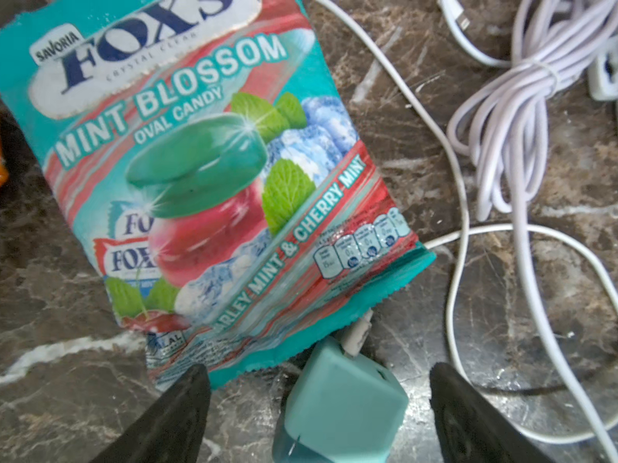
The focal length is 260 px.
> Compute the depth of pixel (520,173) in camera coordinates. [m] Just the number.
0.088
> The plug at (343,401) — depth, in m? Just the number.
0.097
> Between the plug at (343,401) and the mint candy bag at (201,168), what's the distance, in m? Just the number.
0.097
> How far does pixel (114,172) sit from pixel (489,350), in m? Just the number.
0.179
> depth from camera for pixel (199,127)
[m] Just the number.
0.097
